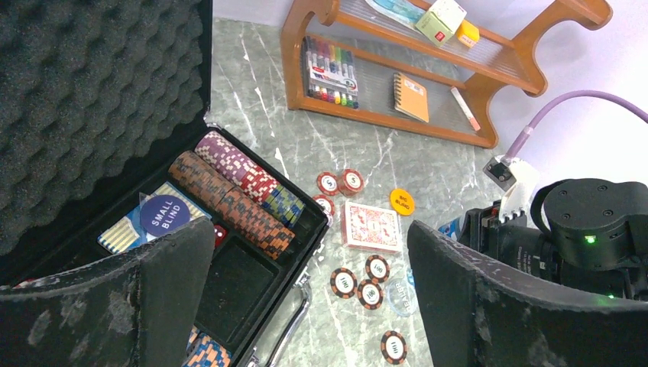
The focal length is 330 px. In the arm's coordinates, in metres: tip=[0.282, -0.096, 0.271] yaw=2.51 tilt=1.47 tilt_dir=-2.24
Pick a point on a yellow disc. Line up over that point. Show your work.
Yellow disc: at (401, 200)
Where the gripper would land: (212, 321)
Error right in the picture ≈ 0.272 m
Error up in the picture ≈ 0.218 m
Picture right, in the arm's axes = (cos(yaw), sin(yaw)) = (cos(2.51), sin(2.51)) = (-0.807, 0.590)
Picture up, in the arm's axes = (-sin(yaw), cos(yaw)) = (-0.590, -0.807)
Move = error right × picture right + error up × picture up = 0.272 × (-0.807, 0.590) + 0.218 × (-0.590, -0.807) = (-0.348, -0.015) m
Target = tip + move = (0.282, -0.096) + (-0.348, -0.015) = (-0.066, -0.111) m
Distance to move = √((-0.348)² + (-0.015)²) = 0.348 m
Lined up before moving (within 0.02 m)? 0.348 ≥ 0.02, so no
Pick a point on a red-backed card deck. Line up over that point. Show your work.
Red-backed card deck: at (370, 222)
Where the gripper would land: (212, 321)
Error right in the picture ≈ 0.196 m
Error up in the picture ≈ 0.153 m
Picture right, in the arm's axes = (cos(yaw), sin(yaw)) = (cos(2.51), sin(2.51)) = (-0.807, 0.590)
Picture up, in the arm's axes = (-sin(yaw), cos(yaw)) = (-0.590, -0.807)
Move = error right × picture right + error up × picture up = 0.196 × (-0.807, 0.590) + 0.153 × (-0.590, -0.807) = (-0.248, -0.008) m
Target = tip + move = (0.282, -0.096) + (-0.248, -0.008) = (0.034, -0.104) m
Distance to move = √((-0.248)² + (-0.008)²) = 0.248 m
Lined up before moving (within 0.02 m)? 0.248 ≥ 0.02, so no
